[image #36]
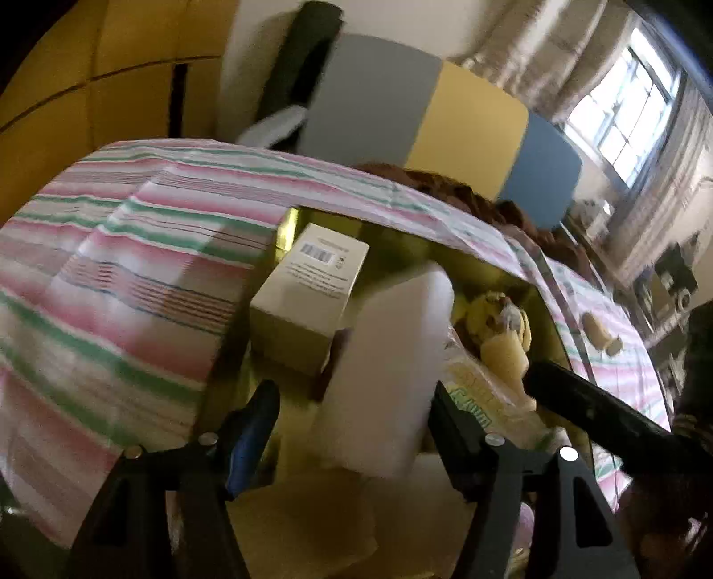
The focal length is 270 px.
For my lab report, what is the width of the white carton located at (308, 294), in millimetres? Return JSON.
{"estimate_mm": 50}
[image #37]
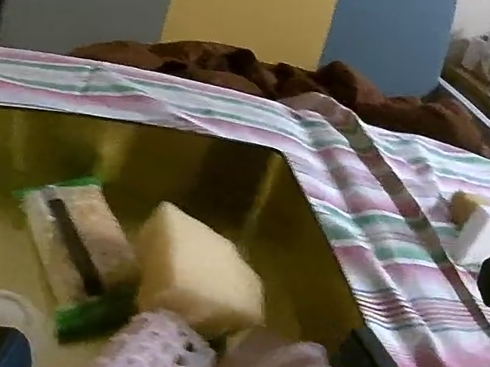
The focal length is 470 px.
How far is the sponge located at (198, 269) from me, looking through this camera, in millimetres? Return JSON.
{"estimate_mm": 217}
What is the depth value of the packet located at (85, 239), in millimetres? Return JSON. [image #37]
{"estimate_mm": 256}
